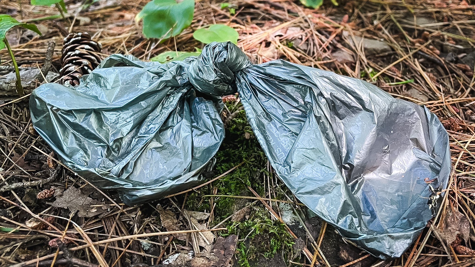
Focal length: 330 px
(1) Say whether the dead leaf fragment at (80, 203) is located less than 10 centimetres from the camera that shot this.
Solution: No.
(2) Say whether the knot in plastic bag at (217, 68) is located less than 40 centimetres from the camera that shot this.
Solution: Yes.
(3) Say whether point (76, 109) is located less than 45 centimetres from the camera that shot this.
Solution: Yes.
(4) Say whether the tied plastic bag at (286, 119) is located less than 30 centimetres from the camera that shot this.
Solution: Yes.
